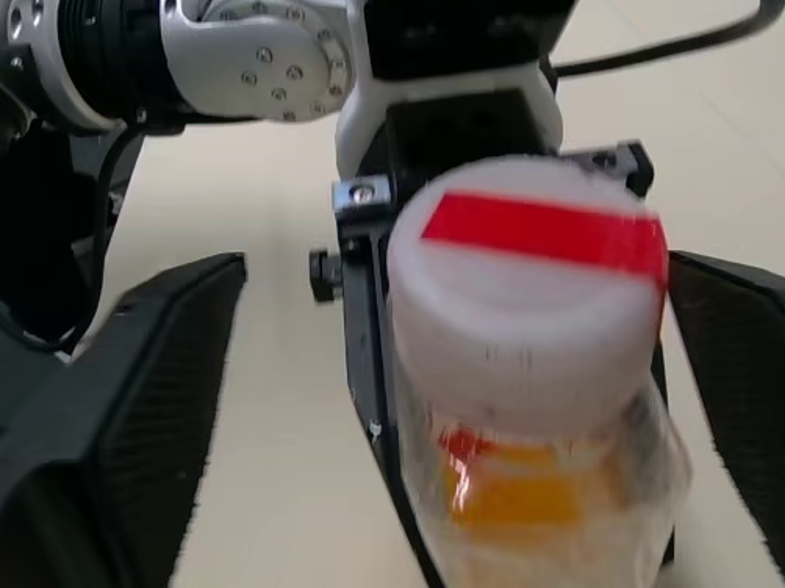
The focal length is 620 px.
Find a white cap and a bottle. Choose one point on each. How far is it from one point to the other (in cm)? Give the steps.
White cap: at (529, 260), depth ≈ 8.8 cm
Bottle: at (546, 469), depth ≈ 9.1 cm
Difference in the image plane ≈ 3.1 cm
Depth difference = 9.1 - 8.8 = 0.3 cm
Distance = √(difference in the image plane² + depth difference²) = √(3.1² + 0.3²) = 3.1 cm
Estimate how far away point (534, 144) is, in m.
0.140
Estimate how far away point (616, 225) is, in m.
0.092
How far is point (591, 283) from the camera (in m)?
0.086
